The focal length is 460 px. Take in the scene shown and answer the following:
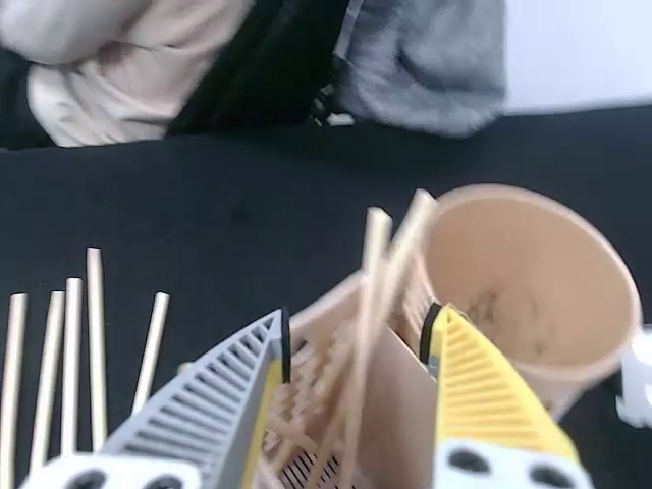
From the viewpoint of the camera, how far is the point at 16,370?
286 mm

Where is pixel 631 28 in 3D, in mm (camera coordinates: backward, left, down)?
(-678, -466, -310)

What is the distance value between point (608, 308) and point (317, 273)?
0.210m

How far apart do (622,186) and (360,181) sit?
273 mm

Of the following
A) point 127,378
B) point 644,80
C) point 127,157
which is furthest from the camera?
point 644,80

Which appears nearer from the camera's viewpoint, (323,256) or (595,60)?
(323,256)

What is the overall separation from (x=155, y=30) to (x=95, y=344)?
303mm

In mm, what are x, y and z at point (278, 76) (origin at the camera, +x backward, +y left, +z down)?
(-449, 35, -156)

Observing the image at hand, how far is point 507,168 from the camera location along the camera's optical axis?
457mm

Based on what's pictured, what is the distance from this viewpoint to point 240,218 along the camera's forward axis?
0.377 meters

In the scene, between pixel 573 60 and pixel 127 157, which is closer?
pixel 127 157

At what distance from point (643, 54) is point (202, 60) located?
0.644 meters

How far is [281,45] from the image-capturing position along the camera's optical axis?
0.424m

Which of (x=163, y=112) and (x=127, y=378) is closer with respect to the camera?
(x=127, y=378)

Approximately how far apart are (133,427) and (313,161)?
0.361 metres

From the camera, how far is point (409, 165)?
437 millimetres

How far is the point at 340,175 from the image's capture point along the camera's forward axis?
419 mm

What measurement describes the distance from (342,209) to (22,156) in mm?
270

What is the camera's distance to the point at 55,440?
266 mm

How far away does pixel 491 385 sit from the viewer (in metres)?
0.096

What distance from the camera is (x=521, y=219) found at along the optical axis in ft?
0.643

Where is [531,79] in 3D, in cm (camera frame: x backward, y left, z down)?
(-79.6, -37.0, -27.1)

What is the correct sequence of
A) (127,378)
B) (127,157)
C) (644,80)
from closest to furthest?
(127,378)
(127,157)
(644,80)
